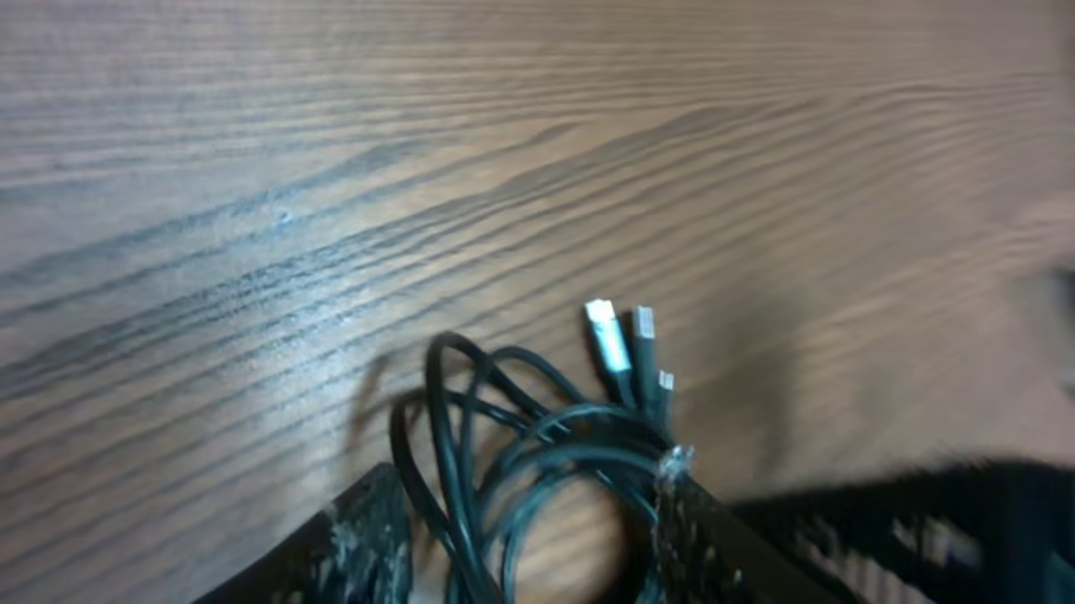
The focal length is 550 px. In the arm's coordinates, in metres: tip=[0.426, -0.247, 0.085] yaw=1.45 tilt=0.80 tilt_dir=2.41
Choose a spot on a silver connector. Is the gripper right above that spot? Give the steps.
Silver connector: pixel (598, 307)
Spot straight below the gripper: (391, 450)
Offset right in the picture ≈ 0.079 m
Offset up in the picture ≈ 0.052 m
Picture right, in the arm's axes = (cos(yaw), sin(yaw)) = (cos(1.45), sin(1.45)) = (0.121, 0.993)
Picture up, in the arm's axes = (-sin(yaw), cos(yaw)) = (-0.993, 0.121)
Move = offset right · picture right + offset up · picture up = 0.079 · (0.121, 0.993) + 0.052 · (-0.993, 0.121) = (-0.042, 0.085) m
New position = tip + move = (0.426, -0.247) + (-0.042, 0.085) = (0.384, -0.162) m
Length of the move = √((-0.042)² + 0.085²) = 0.095 m
Lined up (within 0.02 m)? 0.095 ≥ 0.02, so no
